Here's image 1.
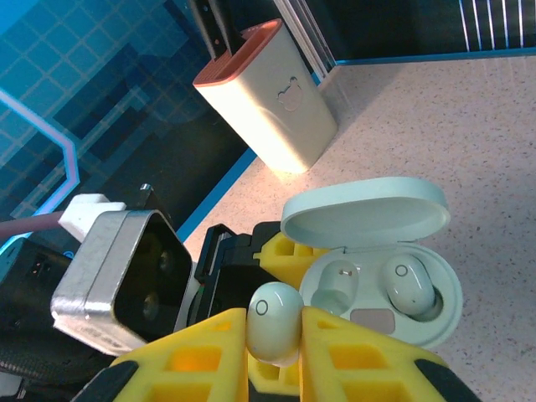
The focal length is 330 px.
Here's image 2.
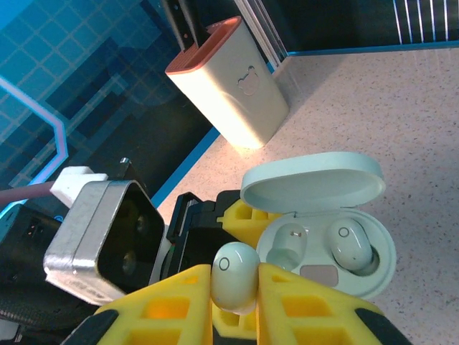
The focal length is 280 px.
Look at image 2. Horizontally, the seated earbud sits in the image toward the right.
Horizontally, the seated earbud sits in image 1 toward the right.
